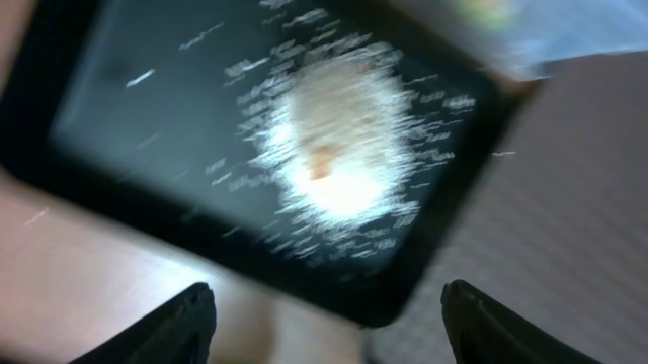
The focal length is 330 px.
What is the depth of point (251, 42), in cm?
21.4
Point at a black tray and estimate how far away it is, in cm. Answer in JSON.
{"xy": [140, 162], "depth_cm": 22.0}
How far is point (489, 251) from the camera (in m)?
0.268
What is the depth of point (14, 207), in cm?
21.9
